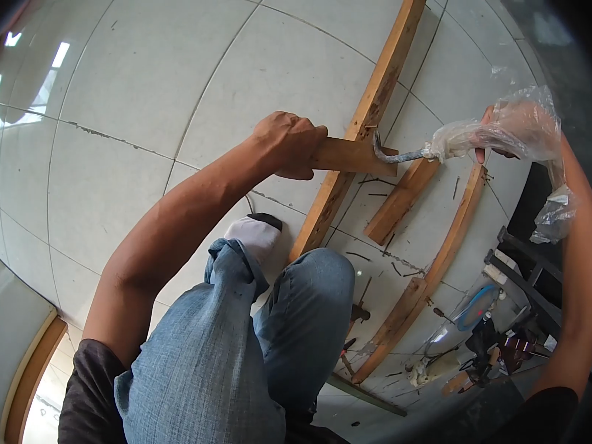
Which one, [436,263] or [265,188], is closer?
[265,188]

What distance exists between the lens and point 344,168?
1.323 feet

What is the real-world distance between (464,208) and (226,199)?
67.9 cm

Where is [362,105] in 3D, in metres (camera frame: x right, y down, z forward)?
(0.136, -0.239, 0.410)

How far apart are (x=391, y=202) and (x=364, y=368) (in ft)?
2.460

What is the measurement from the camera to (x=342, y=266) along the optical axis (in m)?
0.410

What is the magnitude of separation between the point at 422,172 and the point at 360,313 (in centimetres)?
45.4

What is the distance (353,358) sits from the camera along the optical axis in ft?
2.596

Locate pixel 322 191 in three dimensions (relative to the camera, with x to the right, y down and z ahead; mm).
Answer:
(55, -62, 464)

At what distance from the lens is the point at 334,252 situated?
42.1 centimetres

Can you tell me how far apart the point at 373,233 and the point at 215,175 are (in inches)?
16.17

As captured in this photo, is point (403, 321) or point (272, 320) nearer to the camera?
point (272, 320)

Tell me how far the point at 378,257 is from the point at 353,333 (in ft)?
1.027

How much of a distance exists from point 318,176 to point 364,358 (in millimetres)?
779

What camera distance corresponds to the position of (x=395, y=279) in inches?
25.80

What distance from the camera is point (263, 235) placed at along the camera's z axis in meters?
0.487

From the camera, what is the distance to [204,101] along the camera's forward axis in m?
0.384

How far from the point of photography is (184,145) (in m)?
0.412

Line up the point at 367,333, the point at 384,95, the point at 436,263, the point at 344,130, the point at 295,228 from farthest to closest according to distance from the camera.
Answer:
the point at 367,333
the point at 436,263
the point at 295,228
the point at 344,130
the point at 384,95

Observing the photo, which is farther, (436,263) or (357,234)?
(436,263)

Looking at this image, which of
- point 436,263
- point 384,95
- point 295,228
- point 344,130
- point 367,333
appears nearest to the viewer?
point 384,95

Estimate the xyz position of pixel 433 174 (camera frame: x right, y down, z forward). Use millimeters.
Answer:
(361, -128, 511)

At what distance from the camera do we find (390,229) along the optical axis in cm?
53.8
